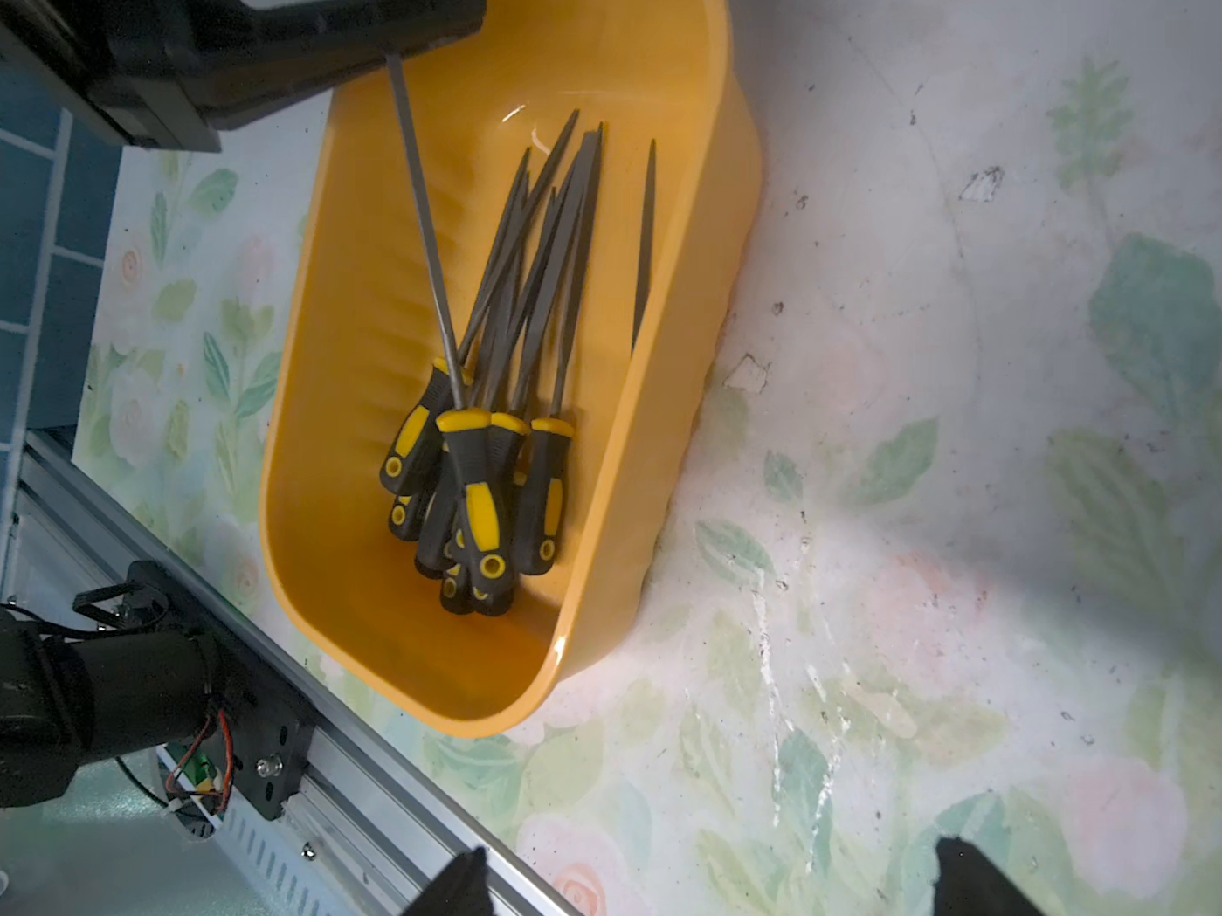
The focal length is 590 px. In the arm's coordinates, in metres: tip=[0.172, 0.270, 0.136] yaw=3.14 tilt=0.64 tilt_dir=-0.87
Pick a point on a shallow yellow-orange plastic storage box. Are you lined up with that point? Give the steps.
Shallow yellow-orange plastic storage box: pixel (629, 59)
Where the gripper would land if lowered straight down: (849, 686)
Gap right in the picture: about -0.087 m
Gap up in the picture: about 0.231 m
Picture right, in the arm's axes = (cos(yaw), sin(yaw)) = (cos(3.14), sin(3.14)) = (-1.000, 0.002)
Picture up, in the arm's axes = (-sin(yaw), cos(yaw)) = (-0.002, -1.000)
Move = gap right * picture right + gap up * picture up = -0.087 * (-1.000, 0.002) + 0.231 * (-0.002, -1.000) = (0.087, -0.231) m
Goal = tip + move = (0.172, 0.270) + (0.087, -0.231) = (0.259, 0.039) m
Distance to move = sqrt(0.087^2 + (-0.231)^2) = 0.247 m
Lined up (within 0.02 m)? 0.247 >= 0.02, so no
